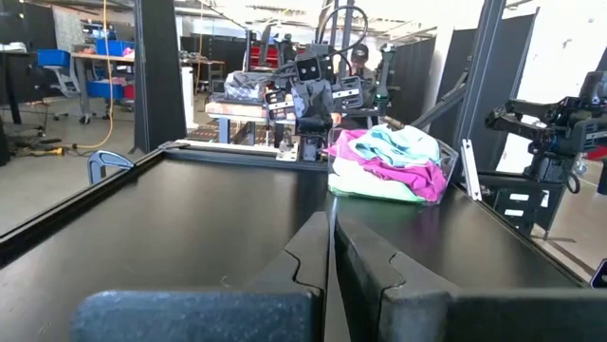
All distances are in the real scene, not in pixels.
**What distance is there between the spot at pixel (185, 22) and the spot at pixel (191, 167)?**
4.45 m

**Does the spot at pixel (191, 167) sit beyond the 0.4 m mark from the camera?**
Yes

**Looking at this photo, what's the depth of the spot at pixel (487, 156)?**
2.52 m

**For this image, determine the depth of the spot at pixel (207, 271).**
0.37 m

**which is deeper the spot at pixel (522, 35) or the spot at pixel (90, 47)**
The spot at pixel (90, 47)

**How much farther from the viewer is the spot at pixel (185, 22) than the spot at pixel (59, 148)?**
1.10 m

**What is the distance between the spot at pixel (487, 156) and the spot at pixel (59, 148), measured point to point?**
4.18 m

